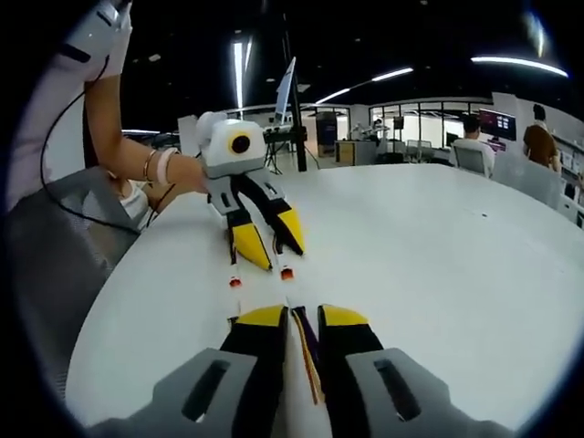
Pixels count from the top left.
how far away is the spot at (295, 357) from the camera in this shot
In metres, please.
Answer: Approximately 0.093 m.
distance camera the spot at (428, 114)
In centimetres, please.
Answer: Approximately 403.6 cm.
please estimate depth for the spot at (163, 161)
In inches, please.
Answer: Approximately 9.1 in.
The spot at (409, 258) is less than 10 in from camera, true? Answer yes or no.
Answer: Yes.
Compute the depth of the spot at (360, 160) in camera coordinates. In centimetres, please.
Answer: Approximately 470.1 cm.
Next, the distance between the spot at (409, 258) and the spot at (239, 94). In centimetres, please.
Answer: Approximately 547.5 cm.
